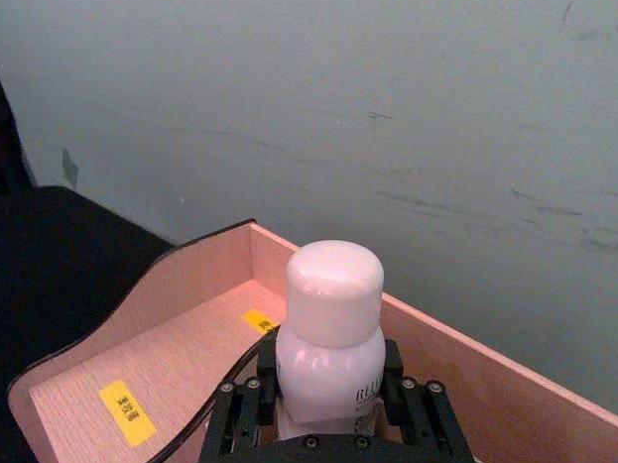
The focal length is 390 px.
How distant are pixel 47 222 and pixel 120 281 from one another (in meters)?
0.24

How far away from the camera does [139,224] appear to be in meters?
0.62

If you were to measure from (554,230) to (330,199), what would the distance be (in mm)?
174

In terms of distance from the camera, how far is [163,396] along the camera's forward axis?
0.767 feet

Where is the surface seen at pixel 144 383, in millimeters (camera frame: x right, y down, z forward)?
(-102, 94, 242)

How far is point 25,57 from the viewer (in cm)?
64.2

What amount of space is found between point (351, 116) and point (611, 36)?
0.532 ft

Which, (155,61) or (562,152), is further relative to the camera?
(155,61)

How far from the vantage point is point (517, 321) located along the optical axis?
0.930 ft

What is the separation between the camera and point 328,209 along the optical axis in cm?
35.6

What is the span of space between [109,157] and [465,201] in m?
0.53

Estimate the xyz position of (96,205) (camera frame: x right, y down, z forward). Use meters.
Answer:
(-0.369, -0.045, 0.677)

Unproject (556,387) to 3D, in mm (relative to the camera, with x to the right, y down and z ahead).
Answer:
(113, 71, 177)

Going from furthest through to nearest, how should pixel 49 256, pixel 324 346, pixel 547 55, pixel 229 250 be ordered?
pixel 49 256, pixel 229 250, pixel 547 55, pixel 324 346

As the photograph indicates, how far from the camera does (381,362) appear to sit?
0.14 metres

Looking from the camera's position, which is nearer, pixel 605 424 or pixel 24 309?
pixel 605 424

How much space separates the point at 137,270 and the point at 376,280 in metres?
0.45

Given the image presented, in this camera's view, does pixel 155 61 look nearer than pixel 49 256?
Yes

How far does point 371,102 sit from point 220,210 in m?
0.24

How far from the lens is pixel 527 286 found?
0.882 ft

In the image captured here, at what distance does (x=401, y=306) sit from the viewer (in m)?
0.23

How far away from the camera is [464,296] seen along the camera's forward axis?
303mm

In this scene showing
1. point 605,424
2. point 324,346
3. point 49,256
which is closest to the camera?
point 324,346
